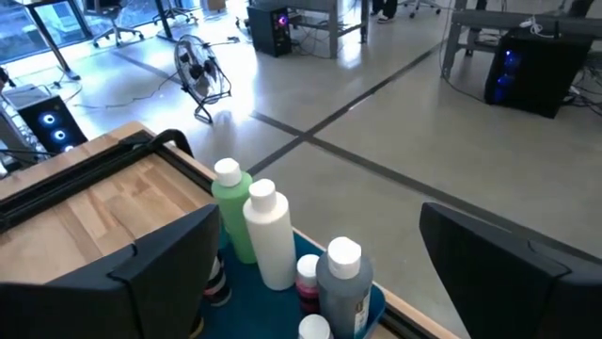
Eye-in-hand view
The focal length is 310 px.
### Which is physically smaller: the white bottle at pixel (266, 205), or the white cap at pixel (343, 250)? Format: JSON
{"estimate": "white cap"}

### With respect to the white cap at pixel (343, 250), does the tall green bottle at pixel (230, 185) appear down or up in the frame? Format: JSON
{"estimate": "up"}

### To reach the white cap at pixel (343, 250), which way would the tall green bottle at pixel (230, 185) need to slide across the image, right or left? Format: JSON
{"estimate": "right"}

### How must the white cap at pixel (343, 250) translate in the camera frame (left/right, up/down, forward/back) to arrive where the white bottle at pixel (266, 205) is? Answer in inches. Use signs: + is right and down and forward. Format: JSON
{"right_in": -2.7, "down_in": -1.1, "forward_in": 2.6}

